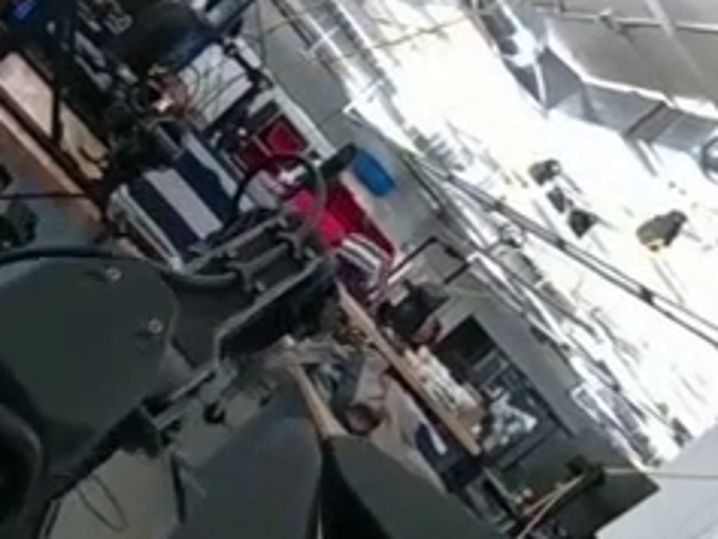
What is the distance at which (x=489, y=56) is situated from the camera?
5384mm

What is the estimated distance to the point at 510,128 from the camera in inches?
215.80

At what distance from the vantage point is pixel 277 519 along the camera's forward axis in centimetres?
8.0

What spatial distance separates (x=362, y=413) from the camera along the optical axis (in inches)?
125.68

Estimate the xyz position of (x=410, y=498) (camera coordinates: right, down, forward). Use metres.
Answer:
(0.004, 0.020, 0.085)

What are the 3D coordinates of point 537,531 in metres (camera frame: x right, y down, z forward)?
(0.679, 1.026, 3.939)

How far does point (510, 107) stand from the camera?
545.4cm

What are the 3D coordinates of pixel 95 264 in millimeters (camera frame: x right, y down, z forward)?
(-92, -2, 333)

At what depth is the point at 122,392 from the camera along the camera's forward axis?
311 millimetres

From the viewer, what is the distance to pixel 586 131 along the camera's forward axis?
5.414 metres

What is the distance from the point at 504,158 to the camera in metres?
5.508

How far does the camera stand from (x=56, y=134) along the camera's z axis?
7.022ft
